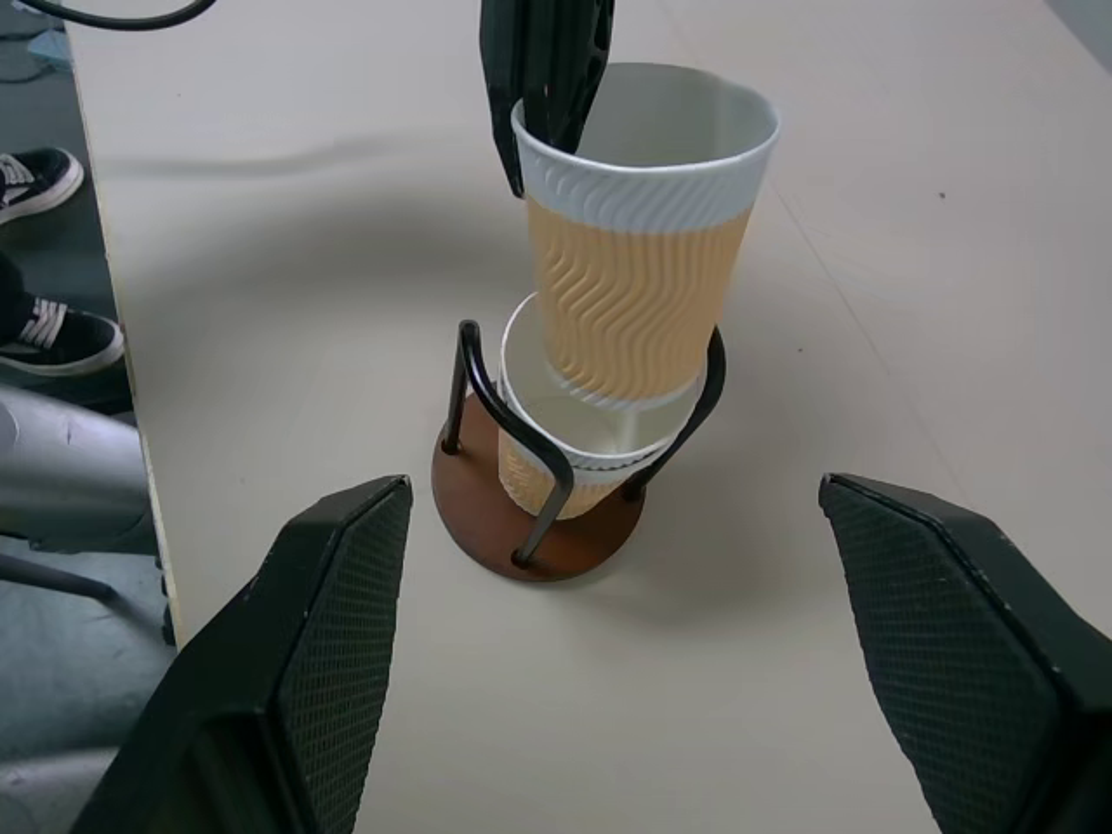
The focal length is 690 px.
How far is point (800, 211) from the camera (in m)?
0.445
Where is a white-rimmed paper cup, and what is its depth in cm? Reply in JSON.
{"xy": [638, 218], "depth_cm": 16.4}
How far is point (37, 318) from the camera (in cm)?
97.4
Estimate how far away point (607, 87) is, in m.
0.199
